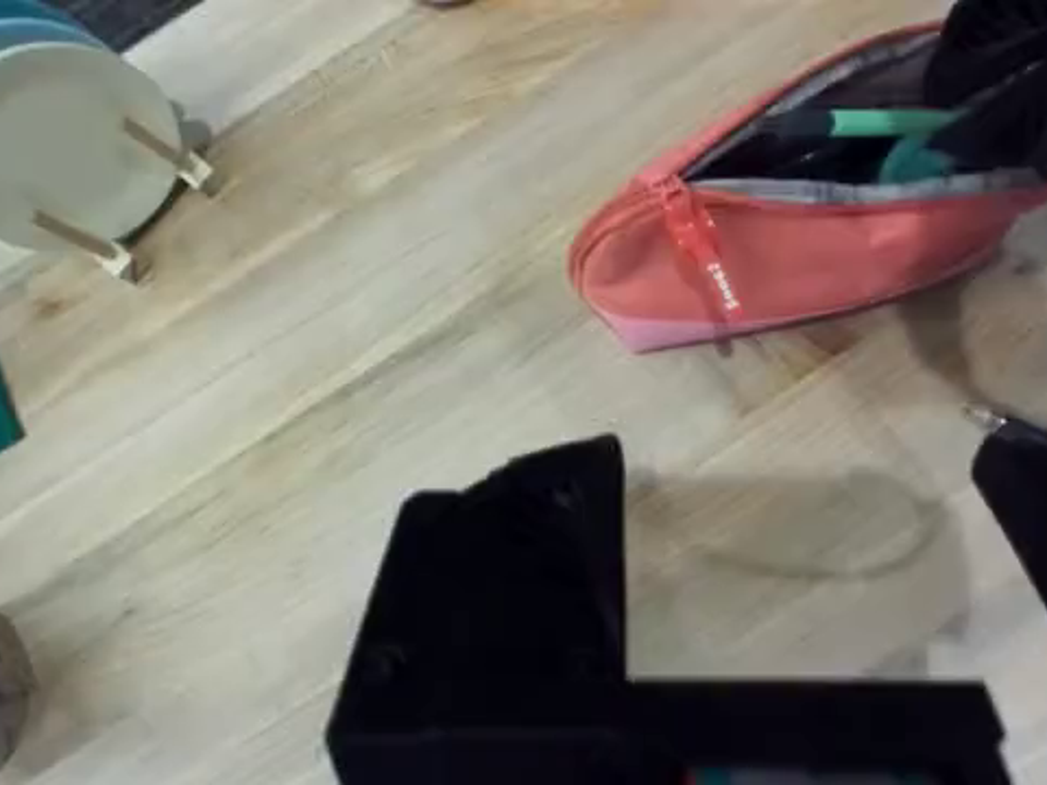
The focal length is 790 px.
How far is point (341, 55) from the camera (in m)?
0.484
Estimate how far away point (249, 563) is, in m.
0.436
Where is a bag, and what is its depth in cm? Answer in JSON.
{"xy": [749, 240], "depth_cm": 35.7}
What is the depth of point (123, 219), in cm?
46.1
